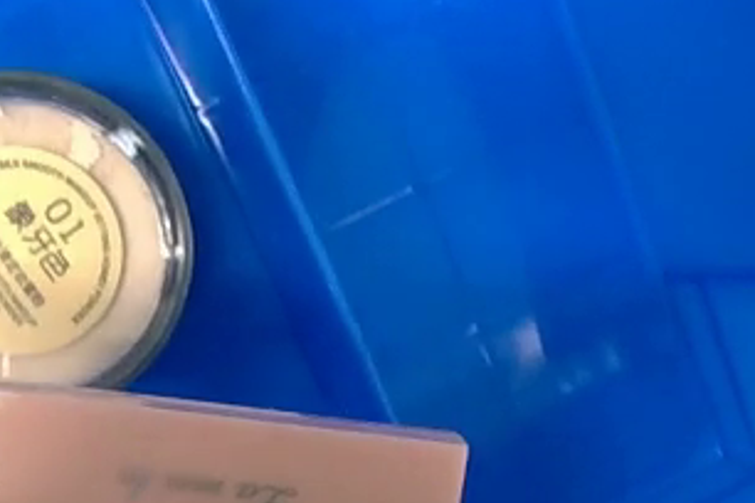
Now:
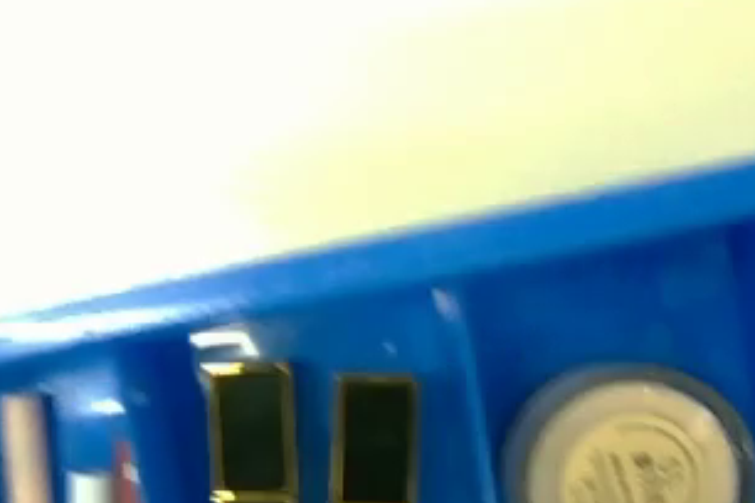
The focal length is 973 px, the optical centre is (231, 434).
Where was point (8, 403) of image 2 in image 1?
out of view
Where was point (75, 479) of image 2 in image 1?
out of view
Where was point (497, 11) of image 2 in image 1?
out of view
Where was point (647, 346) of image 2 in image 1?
[28, 58]
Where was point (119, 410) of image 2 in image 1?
out of view
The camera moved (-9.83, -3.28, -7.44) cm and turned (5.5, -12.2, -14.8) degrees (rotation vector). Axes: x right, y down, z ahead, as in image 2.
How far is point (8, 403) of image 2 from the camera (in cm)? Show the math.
Match in image 1: out of view, so can't triangulate
Depth ≈ 29.4 cm
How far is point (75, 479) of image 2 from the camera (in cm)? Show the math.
Match in image 1: out of view, so can't triangulate
Depth ≈ 29.1 cm
